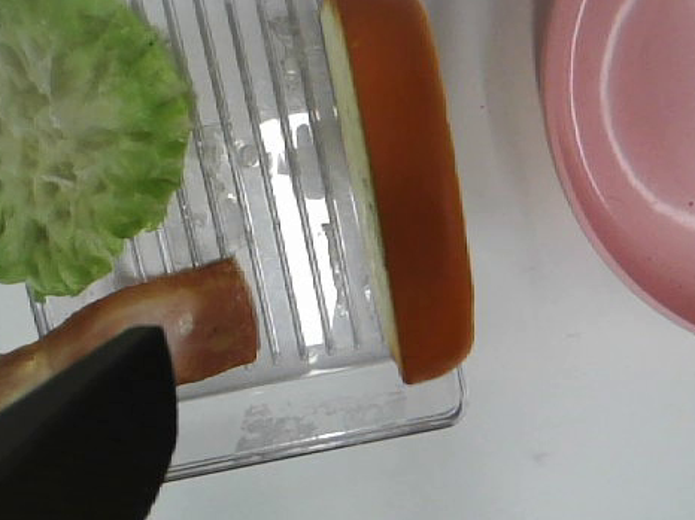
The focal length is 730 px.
With respect to the lettuce, is the bread on the right or the left as seen in the photo? right
For the bacon, the stationary target, which direction must the lettuce be moved horizontally in the image? right
Moving the bread so it sits at the bacon: farther from the camera, or closer to the camera? farther
Say whether the bread appears up or down from the lettuce in the image. down
Regarding the picture, is the bacon down or up from the lettuce? down
To get to the lettuce, which way along the depth axis does the bread move, closer to the camera or farther from it? farther
